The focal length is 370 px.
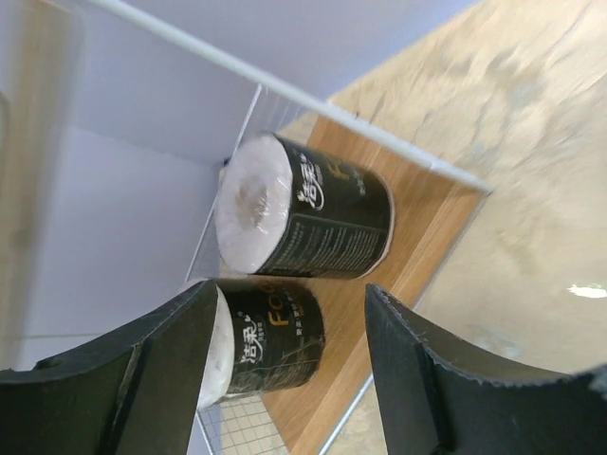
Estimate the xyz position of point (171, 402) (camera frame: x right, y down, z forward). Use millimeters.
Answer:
(-38, 47, 100)

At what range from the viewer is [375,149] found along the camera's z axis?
312mm

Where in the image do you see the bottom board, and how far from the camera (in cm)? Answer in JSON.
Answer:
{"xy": [432, 227], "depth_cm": 26.3}

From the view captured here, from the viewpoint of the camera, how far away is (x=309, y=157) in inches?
9.46

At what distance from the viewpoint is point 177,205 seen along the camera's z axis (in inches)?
20.22

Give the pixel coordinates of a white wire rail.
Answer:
(360, 126)

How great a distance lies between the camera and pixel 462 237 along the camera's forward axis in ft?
0.846

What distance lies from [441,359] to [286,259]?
0.549ft

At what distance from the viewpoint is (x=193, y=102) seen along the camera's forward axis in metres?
0.429

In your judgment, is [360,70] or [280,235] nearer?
[280,235]

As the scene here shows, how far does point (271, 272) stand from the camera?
24.6cm

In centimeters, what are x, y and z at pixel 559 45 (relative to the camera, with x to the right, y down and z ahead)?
(15.5, -11.5, 22.7)

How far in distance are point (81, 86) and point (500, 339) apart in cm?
46.2

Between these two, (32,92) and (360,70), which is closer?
(32,92)

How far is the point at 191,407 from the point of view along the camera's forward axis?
0.117 m

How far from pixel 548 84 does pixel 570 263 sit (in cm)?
11.1

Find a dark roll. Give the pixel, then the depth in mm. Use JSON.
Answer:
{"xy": [313, 220], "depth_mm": 232}

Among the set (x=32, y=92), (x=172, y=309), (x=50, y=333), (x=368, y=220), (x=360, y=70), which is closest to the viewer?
(x=32, y=92)

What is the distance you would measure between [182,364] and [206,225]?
17.18 inches

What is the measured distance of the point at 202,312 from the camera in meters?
0.129
